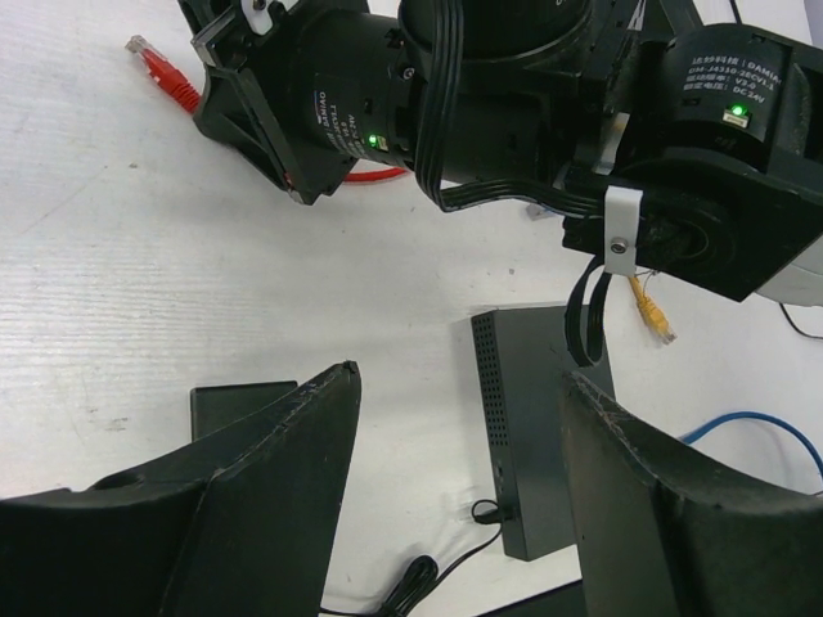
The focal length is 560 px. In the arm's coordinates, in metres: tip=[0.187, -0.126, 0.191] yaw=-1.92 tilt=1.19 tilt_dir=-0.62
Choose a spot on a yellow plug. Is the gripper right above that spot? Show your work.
Yellow plug: at (653, 318)
Going straight down, the gripper lands at: (279, 409)
Offset right in the image ≈ 0.295 m
Offset up in the image ≈ 0.086 m
Image right, in the arm's axes = (cos(yaw), sin(yaw)) = (cos(-1.92), sin(-1.92)) = (-0.342, -0.940)
Image up, in the arm's axes = (-sin(yaw), cos(yaw)) = (0.940, -0.342)
Move = offset right × image right + offset up × image up = 0.295 × (-0.342, -0.940) + 0.086 × (0.940, -0.342) = (-0.020, -0.307) m
New position = tip + move = (0.187, -0.126) + (-0.020, -0.307) = (0.167, -0.433) m
Distance to move = √((-0.020)² + (-0.307)²) = 0.308 m
Lined up (within 0.02 m)? 0.308 ≥ 0.02, so no
